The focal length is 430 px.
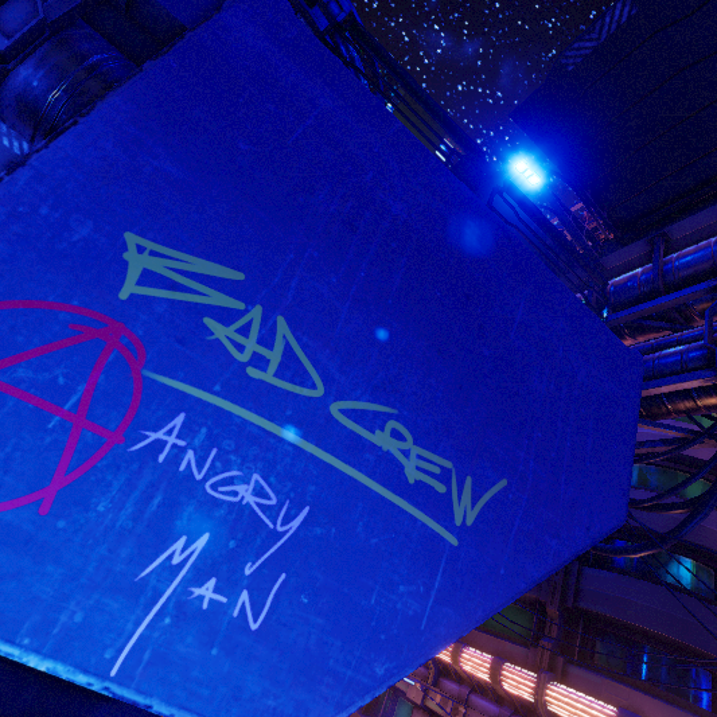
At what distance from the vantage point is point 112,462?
2870mm

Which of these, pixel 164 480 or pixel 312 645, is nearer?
pixel 164 480

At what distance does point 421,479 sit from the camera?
4161 millimetres

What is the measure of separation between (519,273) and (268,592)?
4.88 m

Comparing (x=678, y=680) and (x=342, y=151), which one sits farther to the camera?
(x=678, y=680)

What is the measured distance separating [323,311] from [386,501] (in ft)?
6.10

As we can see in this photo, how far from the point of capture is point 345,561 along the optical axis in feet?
11.6

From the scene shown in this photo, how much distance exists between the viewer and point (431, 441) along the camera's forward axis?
4.35 metres

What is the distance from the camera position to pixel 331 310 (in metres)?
4.15

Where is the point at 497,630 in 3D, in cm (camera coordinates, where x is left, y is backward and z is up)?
(-528, -1627, -1044)

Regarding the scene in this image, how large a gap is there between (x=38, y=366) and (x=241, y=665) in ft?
8.19

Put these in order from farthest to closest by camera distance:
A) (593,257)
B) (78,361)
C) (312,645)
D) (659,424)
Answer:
(593,257)
(659,424)
(312,645)
(78,361)

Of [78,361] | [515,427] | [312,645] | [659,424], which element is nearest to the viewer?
[78,361]

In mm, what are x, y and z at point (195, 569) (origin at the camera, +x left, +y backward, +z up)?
(1159, -2950, -1502)

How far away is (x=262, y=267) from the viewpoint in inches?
153

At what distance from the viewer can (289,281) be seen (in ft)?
13.1

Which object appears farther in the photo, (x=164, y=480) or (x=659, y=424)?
(x=659, y=424)

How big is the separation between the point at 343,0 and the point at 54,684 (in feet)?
56.2

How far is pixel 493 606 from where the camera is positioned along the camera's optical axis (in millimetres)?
4195

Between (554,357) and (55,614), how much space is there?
574 centimetres

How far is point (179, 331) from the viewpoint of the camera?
11.0 feet

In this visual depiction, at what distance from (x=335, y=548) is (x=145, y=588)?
4.75 feet

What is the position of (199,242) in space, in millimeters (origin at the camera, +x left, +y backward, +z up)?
(1351, -3643, 972)
